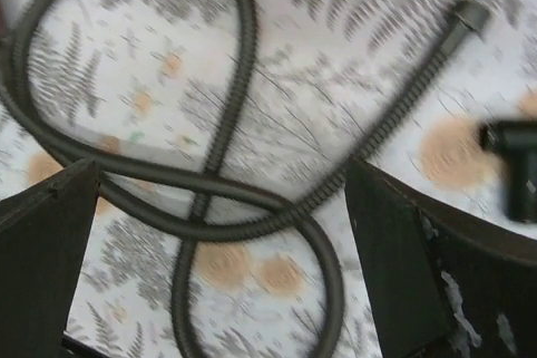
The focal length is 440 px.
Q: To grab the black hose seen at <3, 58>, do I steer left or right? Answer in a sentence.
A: To line up with the black hose seen at <3, 58>, the gripper must shift left.
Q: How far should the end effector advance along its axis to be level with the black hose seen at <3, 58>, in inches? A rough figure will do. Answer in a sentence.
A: Only counting the approach direction, the black hose seen at <3, 58> is forward of the fingertip plane by 6 in.
